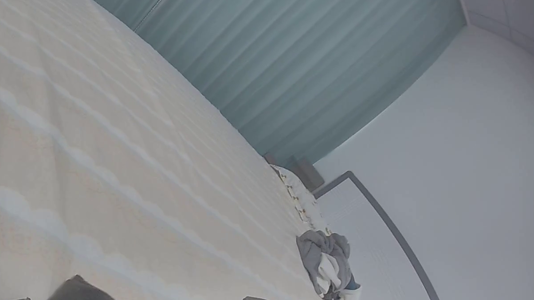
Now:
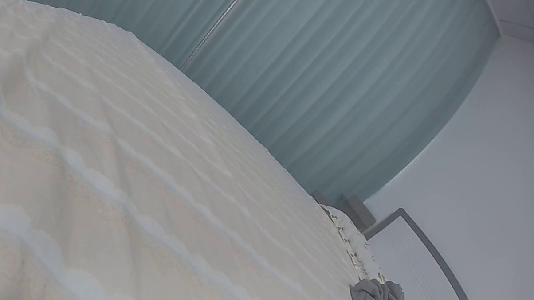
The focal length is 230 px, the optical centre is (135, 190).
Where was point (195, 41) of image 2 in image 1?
[150, 2]
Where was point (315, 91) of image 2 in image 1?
[269, 56]
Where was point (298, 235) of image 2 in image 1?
[242, 185]
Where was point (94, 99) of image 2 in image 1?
[32, 48]
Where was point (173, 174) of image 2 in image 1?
[109, 117]
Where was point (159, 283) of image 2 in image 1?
[86, 204]
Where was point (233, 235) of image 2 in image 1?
[169, 174]
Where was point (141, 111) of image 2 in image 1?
[82, 62]
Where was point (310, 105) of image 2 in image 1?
[263, 70]
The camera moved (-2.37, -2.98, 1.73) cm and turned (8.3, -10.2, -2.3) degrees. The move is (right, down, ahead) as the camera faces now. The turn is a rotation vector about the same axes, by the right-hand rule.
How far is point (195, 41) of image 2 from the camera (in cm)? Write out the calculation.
Match in image 1: (150, 2)
Lens distortion: too large to triangulate
Depth by eye ≈ 123.1 cm
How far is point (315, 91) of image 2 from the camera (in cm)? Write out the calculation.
Match in image 1: (269, 56)
Lens distortion: too large to triangulate
Depth by eye ≈ 114.1 cm
